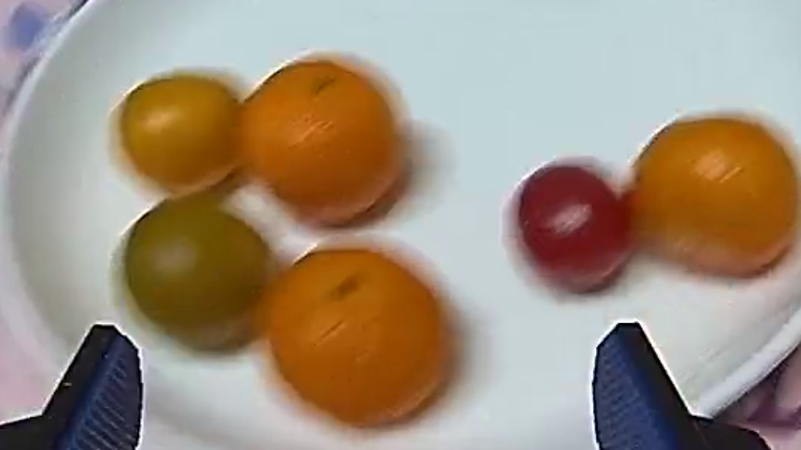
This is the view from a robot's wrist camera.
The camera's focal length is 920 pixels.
Query: Horizontally in the image, is the red tomato at column 568, row 214 on the left or the right of the small orange fruit at column 718, row 195?
Options: left | right
Result: left
Query: Which way, closer to the camera or farther from it, must the small orange fruit at column 718, row 195 be carried to arrive at the plate at column 543, row 5?
Options: farther | closer
Result: farther
Query: For the plate at column 543, row 5 to end up at the small orange fruit at column 718, row 195, does it shift right or left?
Options: left | right
Result: right
Query: Does the red tomato at column 568, row 214 measure less than 4 cm in width?
Options: Yes | No
Result: Yes
